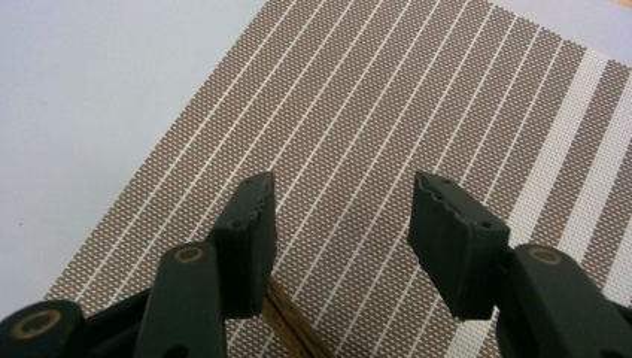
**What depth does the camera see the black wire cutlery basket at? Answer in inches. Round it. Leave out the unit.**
Not in the image

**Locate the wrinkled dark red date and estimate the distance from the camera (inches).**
Not found

